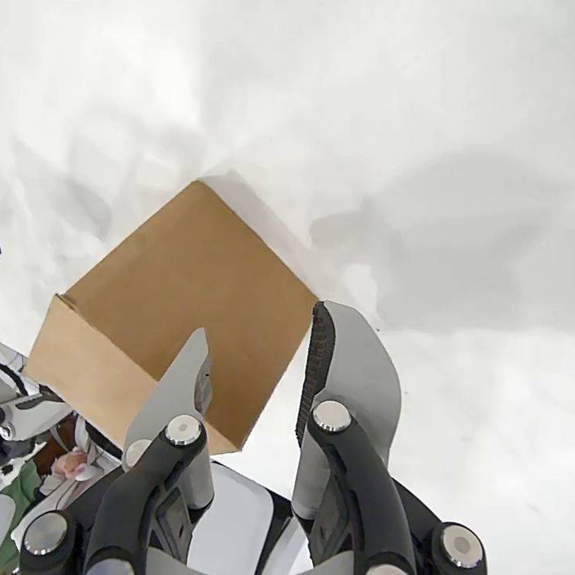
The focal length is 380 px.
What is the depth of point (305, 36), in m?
0.103
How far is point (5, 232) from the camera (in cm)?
29.3
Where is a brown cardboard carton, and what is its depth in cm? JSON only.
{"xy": [194, 266], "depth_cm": 14.6}
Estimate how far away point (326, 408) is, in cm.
8.6
